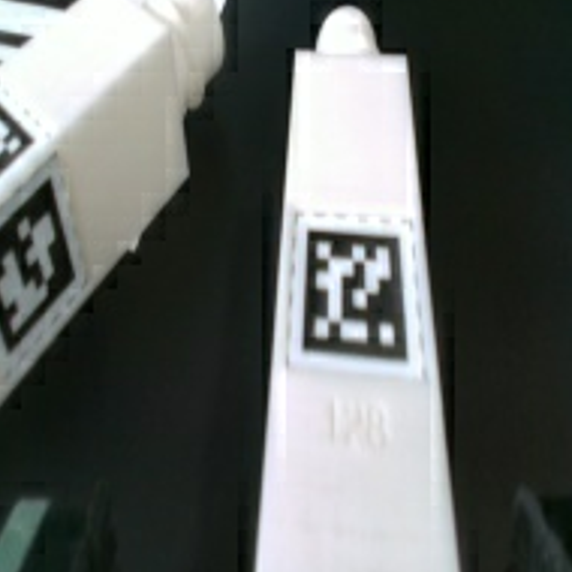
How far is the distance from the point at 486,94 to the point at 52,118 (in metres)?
0.145

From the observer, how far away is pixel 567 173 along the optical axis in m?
0.157

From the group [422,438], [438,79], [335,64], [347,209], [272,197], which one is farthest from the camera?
[438,79]

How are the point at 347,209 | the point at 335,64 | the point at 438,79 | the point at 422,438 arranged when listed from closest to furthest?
the point at 422,438 → the point at 347,209 → the point at 335,64 → the point at 438,79

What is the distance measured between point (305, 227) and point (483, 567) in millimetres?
56

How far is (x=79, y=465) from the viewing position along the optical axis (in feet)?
0.377

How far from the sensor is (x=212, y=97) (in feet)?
0.584

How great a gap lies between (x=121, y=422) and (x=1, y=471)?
1.10 inches

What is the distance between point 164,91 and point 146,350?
0.144 feet

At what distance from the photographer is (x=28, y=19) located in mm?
202

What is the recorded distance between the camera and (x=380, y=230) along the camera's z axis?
4.05 inches

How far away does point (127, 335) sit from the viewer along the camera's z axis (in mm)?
131

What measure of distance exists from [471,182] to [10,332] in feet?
0.448

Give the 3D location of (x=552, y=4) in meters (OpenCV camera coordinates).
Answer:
(0.114, -0.068, 0.202)

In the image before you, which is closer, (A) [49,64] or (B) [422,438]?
(B) [422,438]

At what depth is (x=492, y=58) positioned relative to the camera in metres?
0.186

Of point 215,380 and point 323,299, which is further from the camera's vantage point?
point 215,380

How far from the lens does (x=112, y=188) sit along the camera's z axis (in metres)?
0.135

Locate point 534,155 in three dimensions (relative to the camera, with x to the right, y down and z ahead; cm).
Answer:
(8.4, -2.5, 16.1)

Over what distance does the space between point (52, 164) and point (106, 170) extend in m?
0.016

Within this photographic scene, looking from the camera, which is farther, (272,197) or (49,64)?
(272,197)

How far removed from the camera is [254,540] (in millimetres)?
106

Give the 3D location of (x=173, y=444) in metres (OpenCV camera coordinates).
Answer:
(-0.028, 0.022, 0.117)
